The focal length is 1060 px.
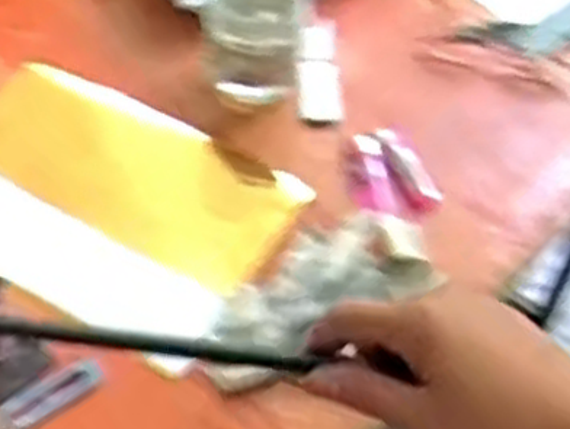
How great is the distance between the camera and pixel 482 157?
34.94 inches

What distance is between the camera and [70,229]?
0.808 metres

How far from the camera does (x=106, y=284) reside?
0.782 metres

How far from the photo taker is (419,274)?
77.4cm

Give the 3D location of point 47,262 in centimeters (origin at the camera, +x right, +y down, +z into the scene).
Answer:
(-18.0, 3.7, 79.6)

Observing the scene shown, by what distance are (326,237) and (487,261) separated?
12.7 cm

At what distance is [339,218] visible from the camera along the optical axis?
817 mm

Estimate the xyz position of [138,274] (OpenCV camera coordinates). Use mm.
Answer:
(-108, 44, 784)

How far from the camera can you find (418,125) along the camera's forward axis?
35.73 inches

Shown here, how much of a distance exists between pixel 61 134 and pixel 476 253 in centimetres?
33.6

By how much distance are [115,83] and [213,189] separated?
0.139m

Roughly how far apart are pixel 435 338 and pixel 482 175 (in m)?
0.458

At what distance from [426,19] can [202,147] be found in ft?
0.788

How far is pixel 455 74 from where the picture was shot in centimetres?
92.9

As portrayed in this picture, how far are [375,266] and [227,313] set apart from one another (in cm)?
11.5

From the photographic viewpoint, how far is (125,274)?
78.6 cm

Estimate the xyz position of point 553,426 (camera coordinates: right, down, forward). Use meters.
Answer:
(0.106, 0.084, 0.440)

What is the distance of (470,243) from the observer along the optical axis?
0.832 m
